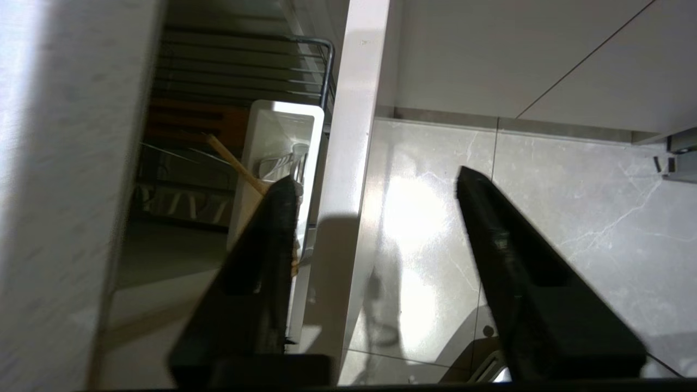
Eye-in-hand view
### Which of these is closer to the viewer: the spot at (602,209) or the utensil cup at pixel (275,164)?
utensil cup at pixel (275,164)

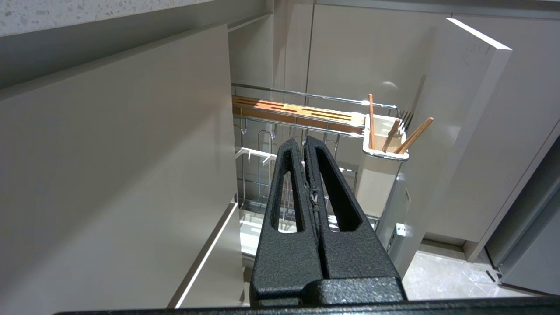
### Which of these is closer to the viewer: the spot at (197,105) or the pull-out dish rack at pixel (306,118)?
spot at (197,105)

